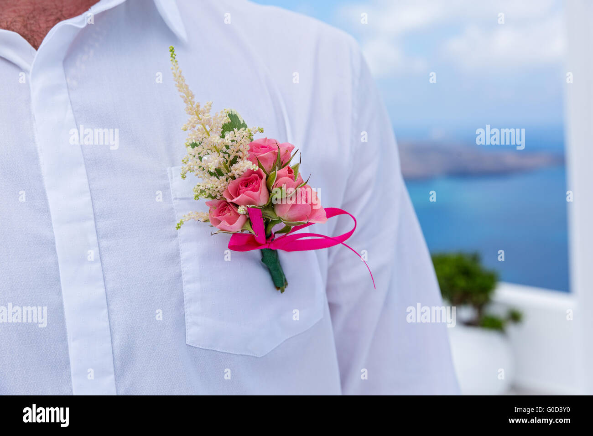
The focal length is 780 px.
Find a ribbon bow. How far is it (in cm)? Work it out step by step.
Pixel: (290, 237)
Edge pixels: (231, 235), (351, 235)
Size in the image = 351 - 231 = 120 px
Real size ≈ 8.5 cm
Depth = focal length * real size / size in the image = 780 * 8.5 / 120 = 55.2 cm
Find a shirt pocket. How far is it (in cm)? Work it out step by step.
Pixel: (239, 286)
Edge pixels: (168, 172), (292, 335)
Size in the image = sqrt((292 - 168)^2 + (335 - 172)^2) = 205 px
Real size ≈ 15.0 cm
Depth = focal length * real size / size in the image = 780 * 15.0 / 205 = 57.1 cm
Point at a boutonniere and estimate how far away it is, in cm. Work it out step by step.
Pixel: (251, 185)
Edge pixels: (169, 48), (373, 284)
Size in the image = sqrt((373 - 169)^2 + (284 - 48)^2) = 312 px
Real size ≈ 21.3 cm
Depth = focal length * real size / size in the image = 780 * 21.3 / 312 = 53.2 cm
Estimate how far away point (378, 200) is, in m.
0.663
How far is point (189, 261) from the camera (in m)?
0.555
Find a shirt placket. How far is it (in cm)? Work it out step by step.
Pixel: (71, 216)
Edge pixels: (47, 35), (95, 394)
Size in the image = sqrt((95 - 47)^2 + (394 - 35)^2) = 362 px
Real size ≈ 24.8 cm
Depth = focal length * real size / size in the image = 780 * 24.8 / 362 = 53.4 cm
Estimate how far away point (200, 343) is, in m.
0.554
